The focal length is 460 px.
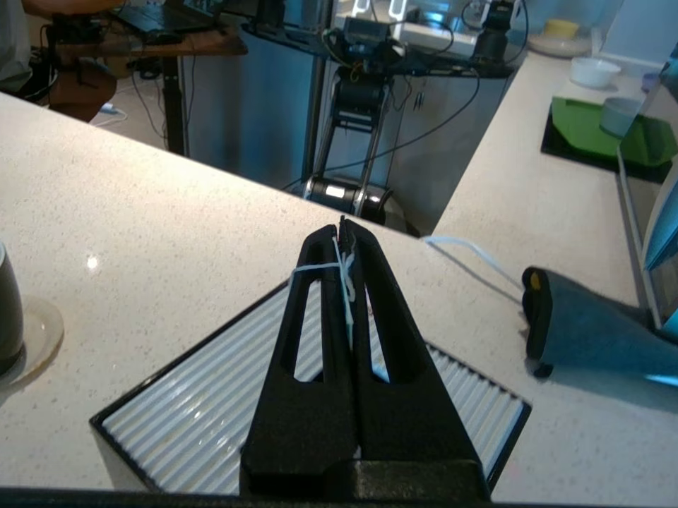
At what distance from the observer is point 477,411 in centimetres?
19.4

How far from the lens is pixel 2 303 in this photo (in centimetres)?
30.3

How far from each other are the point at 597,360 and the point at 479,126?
1202 millimetres

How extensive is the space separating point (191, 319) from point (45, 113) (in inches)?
21.14

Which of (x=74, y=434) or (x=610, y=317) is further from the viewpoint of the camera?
(x=610, y=317)

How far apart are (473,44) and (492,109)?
7.96 inches

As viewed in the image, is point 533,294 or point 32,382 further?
point 533,294

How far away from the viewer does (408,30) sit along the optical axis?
4.281 feet

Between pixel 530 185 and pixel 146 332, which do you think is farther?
pixel 530 185

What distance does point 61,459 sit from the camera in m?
0.29

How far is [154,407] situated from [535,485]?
0.29 metres

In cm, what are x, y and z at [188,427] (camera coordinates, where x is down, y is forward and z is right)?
(6.6, 16.8, -5.8)

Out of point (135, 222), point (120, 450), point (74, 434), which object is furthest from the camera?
point (135, 222)

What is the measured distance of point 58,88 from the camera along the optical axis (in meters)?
1.32

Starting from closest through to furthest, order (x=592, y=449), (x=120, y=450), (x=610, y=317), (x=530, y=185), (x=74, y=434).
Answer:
(x=120, y=450) → (x=74, y=434) → (x=592, y=449) → (x=610, y=317) → (x=530, y=185)

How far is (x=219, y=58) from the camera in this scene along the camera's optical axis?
1701mm

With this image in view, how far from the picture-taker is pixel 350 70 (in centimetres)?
128.7

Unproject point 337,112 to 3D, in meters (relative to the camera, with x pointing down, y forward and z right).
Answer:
(-0.410, 1.322, -0.007)

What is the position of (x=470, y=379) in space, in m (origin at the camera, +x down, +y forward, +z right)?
(0.056, 0.207, 0.058)

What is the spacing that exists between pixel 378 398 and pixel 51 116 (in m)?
0.81

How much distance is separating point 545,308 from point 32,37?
157.9 cm

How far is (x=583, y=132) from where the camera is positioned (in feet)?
2.89

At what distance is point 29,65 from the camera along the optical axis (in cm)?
123.1
